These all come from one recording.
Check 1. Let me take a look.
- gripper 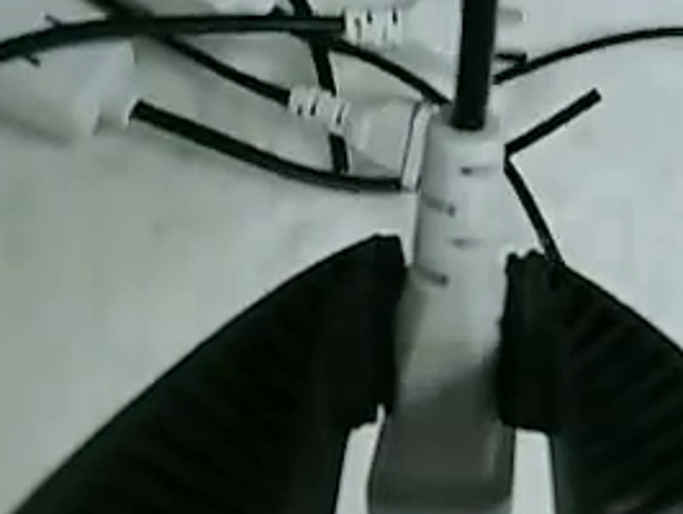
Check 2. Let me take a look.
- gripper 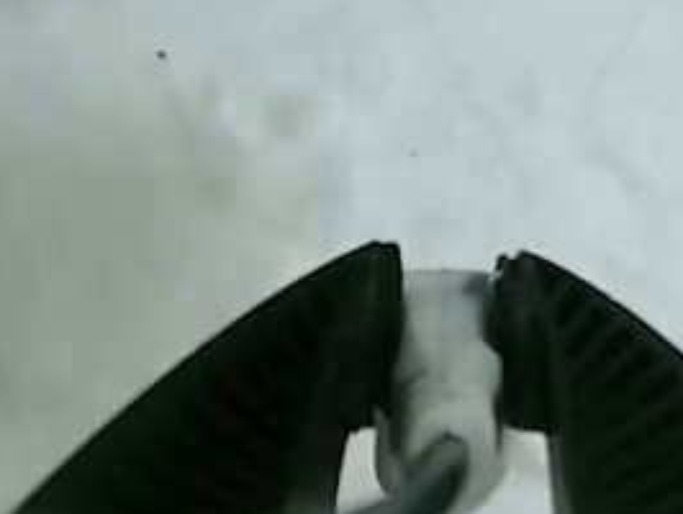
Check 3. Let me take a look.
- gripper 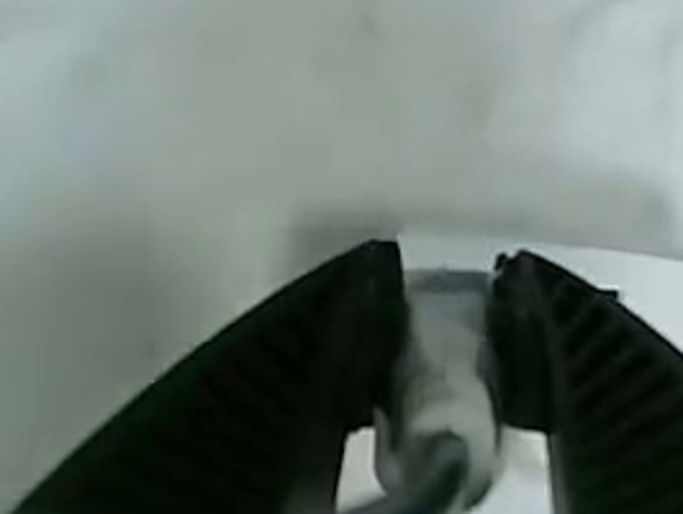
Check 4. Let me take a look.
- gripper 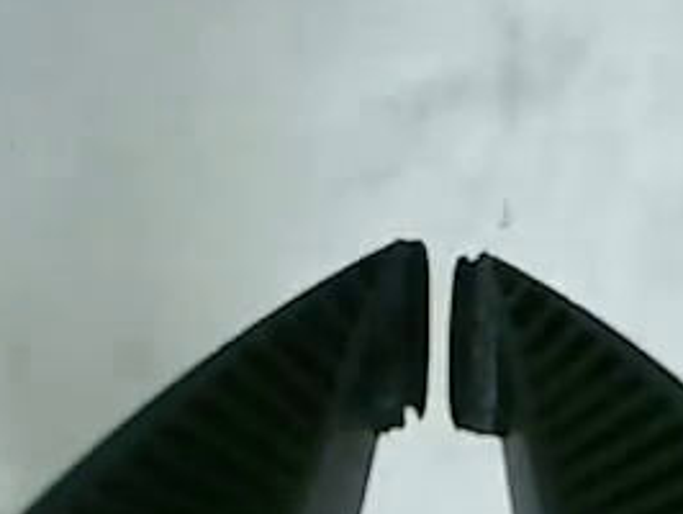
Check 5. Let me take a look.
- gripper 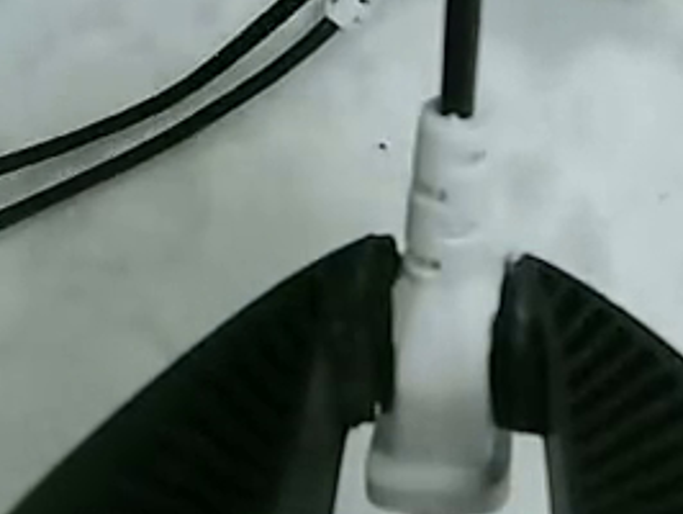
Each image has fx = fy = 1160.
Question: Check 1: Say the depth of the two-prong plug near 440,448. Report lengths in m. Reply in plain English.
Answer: About 0.133 meters from the camera.

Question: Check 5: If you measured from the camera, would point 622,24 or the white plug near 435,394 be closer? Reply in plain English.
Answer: The white plug near 435,394 sits closer.

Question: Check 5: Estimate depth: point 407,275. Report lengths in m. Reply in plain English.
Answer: About 0.136 meters from the camera.

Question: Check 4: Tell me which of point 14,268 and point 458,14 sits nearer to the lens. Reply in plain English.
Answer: Point 458,14 is nearer the lens.

